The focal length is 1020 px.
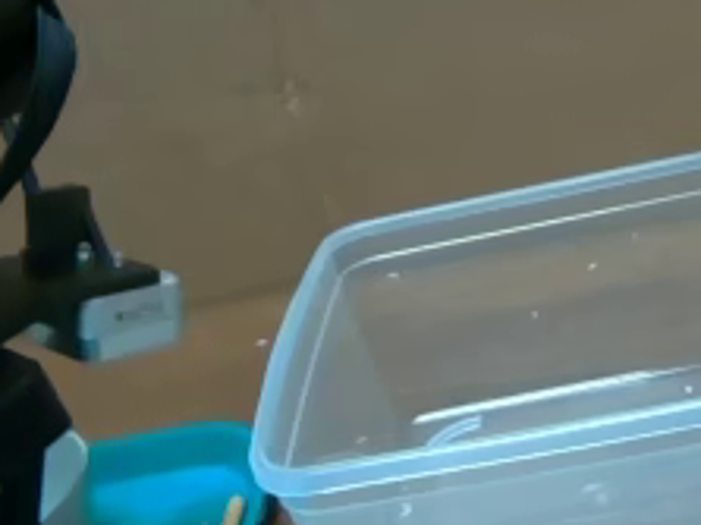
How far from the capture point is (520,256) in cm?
43.9

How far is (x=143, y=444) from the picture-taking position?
0.50 metres

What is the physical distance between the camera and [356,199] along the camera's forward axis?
641 millimetres

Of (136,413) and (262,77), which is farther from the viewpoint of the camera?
(262,77)

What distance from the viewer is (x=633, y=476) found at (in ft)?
0.91

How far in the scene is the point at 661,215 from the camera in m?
0.42

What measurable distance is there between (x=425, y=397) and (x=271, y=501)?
0.08 m

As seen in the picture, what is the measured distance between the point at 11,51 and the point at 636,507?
22.5 centimetres

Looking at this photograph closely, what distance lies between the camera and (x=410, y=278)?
44.6 cm

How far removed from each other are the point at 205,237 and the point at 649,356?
316 mm

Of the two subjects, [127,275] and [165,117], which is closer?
[127,275]

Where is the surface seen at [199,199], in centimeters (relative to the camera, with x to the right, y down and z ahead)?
(-9.0, -3.9, 65.9)

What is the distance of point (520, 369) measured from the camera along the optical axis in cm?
46.4

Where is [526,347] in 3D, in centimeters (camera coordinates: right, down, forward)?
(8.1, 3.9, 45.9)

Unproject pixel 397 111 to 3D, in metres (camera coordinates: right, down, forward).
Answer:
(0.031, -0.089, 0.611)

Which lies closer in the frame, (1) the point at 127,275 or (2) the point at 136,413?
(1) the point at 127,275

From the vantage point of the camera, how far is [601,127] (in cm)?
59.3

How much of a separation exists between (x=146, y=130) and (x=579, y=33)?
0.27m

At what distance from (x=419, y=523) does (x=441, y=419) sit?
176 millimetres

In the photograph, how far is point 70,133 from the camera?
0.65 meters

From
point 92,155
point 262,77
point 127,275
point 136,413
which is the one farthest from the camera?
point 92,155

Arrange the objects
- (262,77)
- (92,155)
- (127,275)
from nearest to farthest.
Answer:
(127,275) < (262,77) < (92,155)

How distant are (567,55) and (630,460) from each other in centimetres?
35.4
